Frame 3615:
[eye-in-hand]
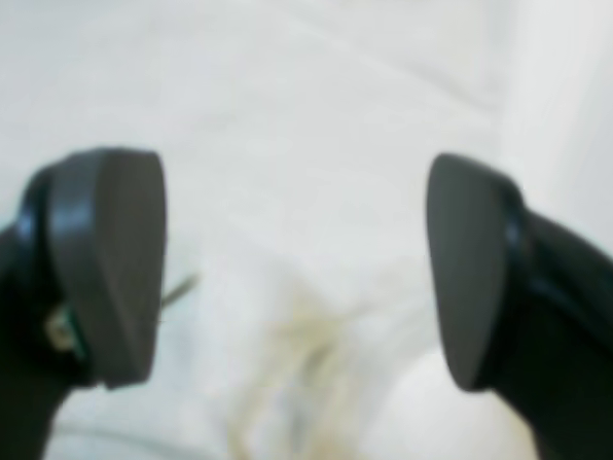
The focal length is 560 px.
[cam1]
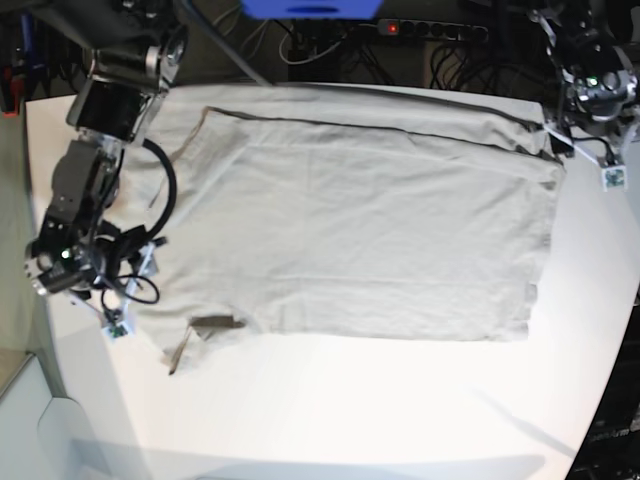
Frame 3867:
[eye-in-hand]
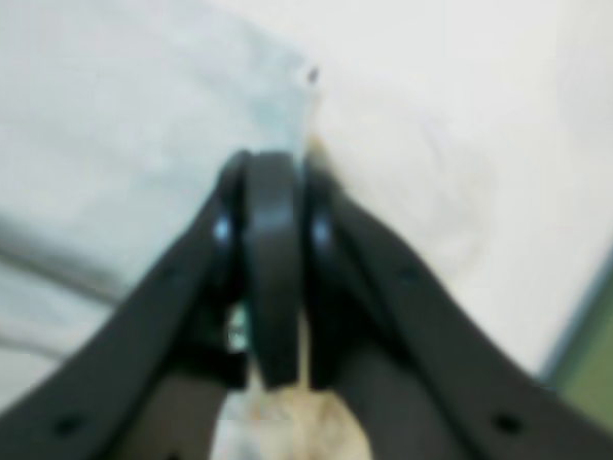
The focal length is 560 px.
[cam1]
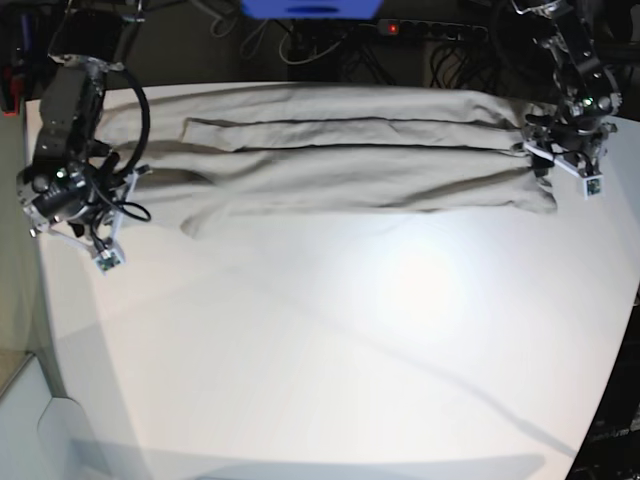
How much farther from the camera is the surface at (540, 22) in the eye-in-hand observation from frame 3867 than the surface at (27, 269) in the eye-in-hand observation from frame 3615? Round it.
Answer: 0.13 meters
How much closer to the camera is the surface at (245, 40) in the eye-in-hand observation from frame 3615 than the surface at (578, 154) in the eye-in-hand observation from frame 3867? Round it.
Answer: 0.04 meters
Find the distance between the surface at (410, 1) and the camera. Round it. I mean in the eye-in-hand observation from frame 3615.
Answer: 0.20 meters
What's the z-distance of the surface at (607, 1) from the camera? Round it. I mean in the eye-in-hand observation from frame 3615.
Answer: 0.22 meters
